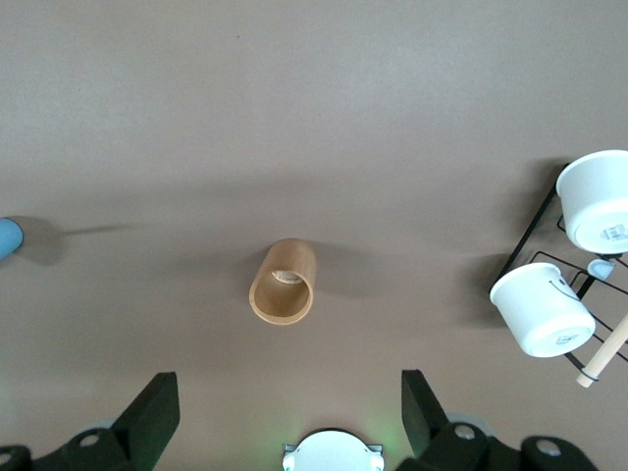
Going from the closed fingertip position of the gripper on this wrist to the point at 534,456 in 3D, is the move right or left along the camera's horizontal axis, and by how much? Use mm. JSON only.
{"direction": "right", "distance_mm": 64}

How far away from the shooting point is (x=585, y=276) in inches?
22.89

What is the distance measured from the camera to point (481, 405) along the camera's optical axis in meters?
0.67

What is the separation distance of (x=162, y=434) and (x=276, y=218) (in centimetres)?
46.3

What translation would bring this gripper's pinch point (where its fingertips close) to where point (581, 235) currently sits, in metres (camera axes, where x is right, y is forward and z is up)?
(0.317, 0.270, 0.062)

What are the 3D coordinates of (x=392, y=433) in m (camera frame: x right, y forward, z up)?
(0.140, 0.698, -0.363)

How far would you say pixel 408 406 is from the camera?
0.453 feet

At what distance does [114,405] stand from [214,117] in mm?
570

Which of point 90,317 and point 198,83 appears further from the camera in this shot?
point 90,317

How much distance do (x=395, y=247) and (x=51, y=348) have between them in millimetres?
638

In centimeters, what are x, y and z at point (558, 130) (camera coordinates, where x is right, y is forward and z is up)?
(33.9, 52.6, 15.0)

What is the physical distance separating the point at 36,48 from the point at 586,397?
1.03 m

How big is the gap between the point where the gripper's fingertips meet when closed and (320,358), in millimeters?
516

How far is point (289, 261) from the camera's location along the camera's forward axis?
19.61 inches

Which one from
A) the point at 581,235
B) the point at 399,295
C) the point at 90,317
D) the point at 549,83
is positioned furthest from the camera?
the point at 90,317

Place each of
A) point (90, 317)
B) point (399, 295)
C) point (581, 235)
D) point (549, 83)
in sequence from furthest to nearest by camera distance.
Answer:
point (90, 317) > point (399, 295) > point (549, 83) > point (581, 235)

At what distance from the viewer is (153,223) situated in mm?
599

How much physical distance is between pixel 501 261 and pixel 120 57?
637mm

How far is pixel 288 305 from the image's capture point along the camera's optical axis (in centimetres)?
52.9

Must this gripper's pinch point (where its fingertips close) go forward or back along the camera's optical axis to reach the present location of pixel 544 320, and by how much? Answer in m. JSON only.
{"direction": "forward", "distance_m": 0.278}

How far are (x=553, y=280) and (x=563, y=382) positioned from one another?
0.966ft

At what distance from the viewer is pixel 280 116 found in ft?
1.77

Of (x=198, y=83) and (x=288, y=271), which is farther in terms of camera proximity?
(x=198, y=83)

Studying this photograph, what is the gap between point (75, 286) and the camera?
640 mm

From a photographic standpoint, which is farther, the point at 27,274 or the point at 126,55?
the point at 27,274

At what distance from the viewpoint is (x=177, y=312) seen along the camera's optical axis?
0.65 meters

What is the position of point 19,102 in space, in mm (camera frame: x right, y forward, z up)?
(-437, 553, 198)
